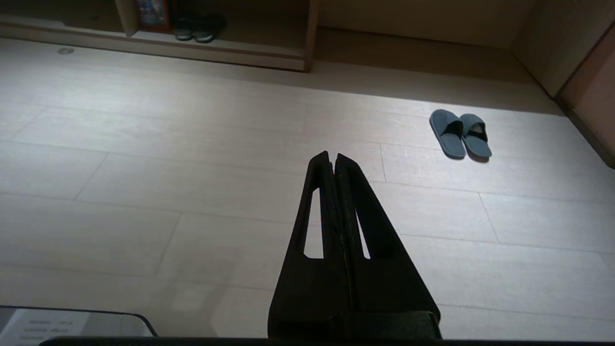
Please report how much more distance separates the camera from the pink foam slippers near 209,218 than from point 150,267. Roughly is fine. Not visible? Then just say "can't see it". can't see it
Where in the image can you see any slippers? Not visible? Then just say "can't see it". 458,132
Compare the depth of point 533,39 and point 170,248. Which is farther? Point 533,39
